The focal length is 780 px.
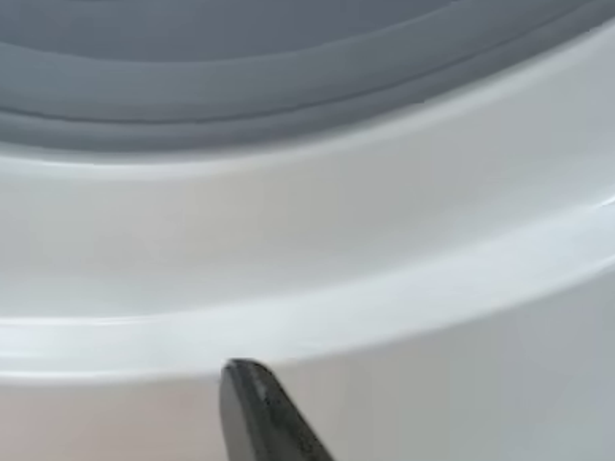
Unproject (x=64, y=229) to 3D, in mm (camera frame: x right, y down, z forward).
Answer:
(-62, 0, 194)

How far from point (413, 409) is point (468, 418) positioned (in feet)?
0.102

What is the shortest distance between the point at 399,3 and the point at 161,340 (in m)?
0.115

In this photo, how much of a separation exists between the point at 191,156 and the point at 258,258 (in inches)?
1.90

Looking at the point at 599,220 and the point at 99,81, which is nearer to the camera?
the point at 99,81

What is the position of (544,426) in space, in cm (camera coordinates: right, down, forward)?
(9.1, 7.9, 34.2)

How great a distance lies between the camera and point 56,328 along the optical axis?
217 mm

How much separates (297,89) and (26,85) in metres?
0.061

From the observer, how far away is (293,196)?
213 mm

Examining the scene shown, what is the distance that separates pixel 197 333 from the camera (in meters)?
0.234

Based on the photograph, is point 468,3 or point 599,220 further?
point 599,220

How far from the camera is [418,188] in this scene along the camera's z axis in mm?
224

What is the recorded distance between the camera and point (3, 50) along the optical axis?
0.149 metres

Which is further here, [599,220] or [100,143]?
[599,220]

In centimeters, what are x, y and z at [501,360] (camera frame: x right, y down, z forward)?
(6.1, 4.3, 27.8)

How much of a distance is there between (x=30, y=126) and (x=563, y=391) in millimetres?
230

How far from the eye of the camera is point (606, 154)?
231 millimetres

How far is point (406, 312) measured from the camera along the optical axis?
246 millimetres

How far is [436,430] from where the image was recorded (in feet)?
1.039

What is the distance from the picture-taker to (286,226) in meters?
0.221

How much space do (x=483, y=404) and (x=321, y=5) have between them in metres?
0.180
